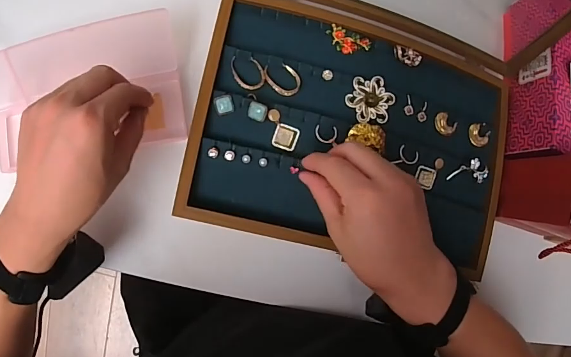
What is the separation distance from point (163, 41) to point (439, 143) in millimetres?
306

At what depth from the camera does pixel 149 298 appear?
46.4 centimetres

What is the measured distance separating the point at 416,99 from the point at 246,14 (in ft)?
0.66

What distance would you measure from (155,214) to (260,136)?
0.13 m

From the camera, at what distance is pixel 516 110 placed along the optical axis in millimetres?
419

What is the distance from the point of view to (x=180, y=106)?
392mm

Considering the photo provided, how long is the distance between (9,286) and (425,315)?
333 mm

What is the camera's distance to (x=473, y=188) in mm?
417

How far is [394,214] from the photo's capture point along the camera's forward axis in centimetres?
27.9

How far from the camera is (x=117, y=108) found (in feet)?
0.82

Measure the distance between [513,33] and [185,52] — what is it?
1.396 feet

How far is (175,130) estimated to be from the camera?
1.288ft

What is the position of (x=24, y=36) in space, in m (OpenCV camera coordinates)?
(-0.291, -0.178, 0.361)

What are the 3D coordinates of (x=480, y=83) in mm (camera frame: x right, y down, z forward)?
(239, -119, 426)

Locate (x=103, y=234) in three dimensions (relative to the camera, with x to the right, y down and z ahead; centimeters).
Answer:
(-18.8, 5.7, 37.4)

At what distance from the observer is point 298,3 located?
39.6 centimetres

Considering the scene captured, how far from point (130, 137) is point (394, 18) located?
1.026 ft

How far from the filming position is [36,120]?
230 mm
